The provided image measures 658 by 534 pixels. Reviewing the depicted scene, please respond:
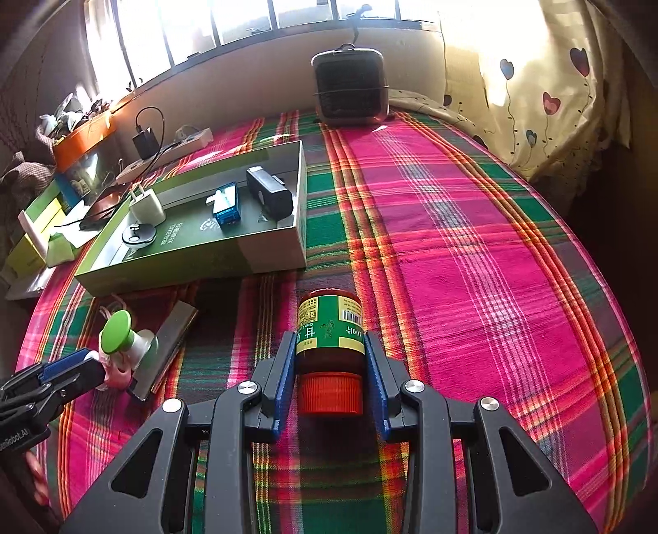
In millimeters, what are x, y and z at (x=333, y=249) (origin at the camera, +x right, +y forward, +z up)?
(4, 176, 19)

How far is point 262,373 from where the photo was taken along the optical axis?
8.7 centimetres

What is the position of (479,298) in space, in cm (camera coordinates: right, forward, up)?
(9.3, 13.4, -1.4)

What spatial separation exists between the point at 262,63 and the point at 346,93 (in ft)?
0.95

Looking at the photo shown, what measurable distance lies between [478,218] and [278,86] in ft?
1.74

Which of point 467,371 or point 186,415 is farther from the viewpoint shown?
point 467,371

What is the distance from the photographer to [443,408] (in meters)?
0.06

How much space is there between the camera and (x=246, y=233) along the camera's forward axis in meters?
0.20

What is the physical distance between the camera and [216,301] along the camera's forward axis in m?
0.16

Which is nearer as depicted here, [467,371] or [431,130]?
[467,371]

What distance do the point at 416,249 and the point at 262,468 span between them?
16.1 cm

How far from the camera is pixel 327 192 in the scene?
227 millimetres

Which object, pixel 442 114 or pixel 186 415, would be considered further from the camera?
pixel 442 114

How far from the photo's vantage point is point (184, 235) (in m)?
0.22

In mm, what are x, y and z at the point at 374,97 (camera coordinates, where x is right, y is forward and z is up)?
(72, 308, 270)

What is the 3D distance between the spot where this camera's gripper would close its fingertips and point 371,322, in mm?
26

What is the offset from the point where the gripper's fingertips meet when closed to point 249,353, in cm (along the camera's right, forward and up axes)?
(-4.5, 0.5, -0.8)

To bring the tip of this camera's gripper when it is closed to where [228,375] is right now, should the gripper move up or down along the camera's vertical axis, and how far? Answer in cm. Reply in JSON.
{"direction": "down", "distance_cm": 1.9}

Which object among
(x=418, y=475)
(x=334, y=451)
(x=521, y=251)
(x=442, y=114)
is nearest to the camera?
(x=418, y=475)

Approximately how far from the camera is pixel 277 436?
0.07 m

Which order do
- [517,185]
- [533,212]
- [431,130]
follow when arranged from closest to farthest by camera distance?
[533,212]
[517,185]
[431,130]

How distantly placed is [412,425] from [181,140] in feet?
1.97

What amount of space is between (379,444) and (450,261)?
12.0cm

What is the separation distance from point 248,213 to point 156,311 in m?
0.12

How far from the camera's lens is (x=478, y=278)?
0.14 m

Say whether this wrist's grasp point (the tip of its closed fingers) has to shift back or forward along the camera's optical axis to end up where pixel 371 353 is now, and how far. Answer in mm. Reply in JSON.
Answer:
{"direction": "back", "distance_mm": 29}

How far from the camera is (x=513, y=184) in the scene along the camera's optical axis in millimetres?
208
